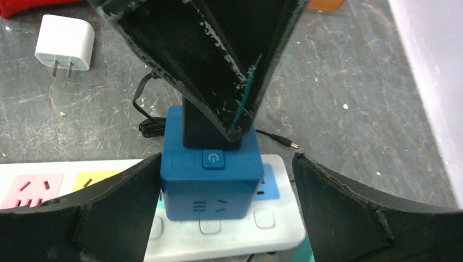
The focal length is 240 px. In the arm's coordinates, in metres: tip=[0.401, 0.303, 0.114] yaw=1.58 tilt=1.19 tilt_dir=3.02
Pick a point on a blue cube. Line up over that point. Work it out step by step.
Blue cube: pixel (210, 177)
Going straight down, the gripper lands at: (227, 158)
Gap right in the picture ≈ -0.015 m
Gap up in the picture ≈ -0.014 m
Picture right, in the arm's axes = (cos(yaw), sin(yaw)) = (cos(1.58), sin(1.58)) = (-0.009, 1.000)
Picture up, in the arm's axes = (-sin(yaw), cos(yaw)) = (-1.000, -0.009)
Move = gap right × picture right + gap up × picture up = -0.015 × (-0.009, 1.000) + (-0.014) × (-1.000, -0.009) = (0.014, -0.015) m
Goal = tip + move = (0.401, 0.303) + (0.014, -0.015) = (0.415, 0.288) m
Length of the move = √(0.014² + (-0.015)²) = 0.021 m
Already lined up (within 0.02 m)? 0.021 ≥ 0.02, so no
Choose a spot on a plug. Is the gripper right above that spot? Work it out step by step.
Plug: pixel (207, 131)
Going straight down, the gripper lands at: (227, 158)
Gap right in the picture ≈ -0.018 m
Gap up in the picture ≈ 0.009 m
Picture right, in the arm's axes = (cos(yaw), sin(yaw)) = (cos(1.58), sin(1.58)) = (-0.009, 1.000)
Picture up, in the arm's axes = (-sin(yaw), cos(yaw)) = (-1.000, -0.009)
Move = gap right × picture right + gap up × picture up = -0.018 × (-0.009, 1.000) + 0.009 × (-1.000, -0.009) = (-0.009, -0.018) m
Goal = tip + move = (0.401, 0.303) + (-0.009, -0.018) = (0.392, 0.285) m
Length of the move = √((-0.009)² + (-0.018)²) = 0.02012 m
Lined up (within 0.02 m)? 0.02012 ≥ 0.02, so no
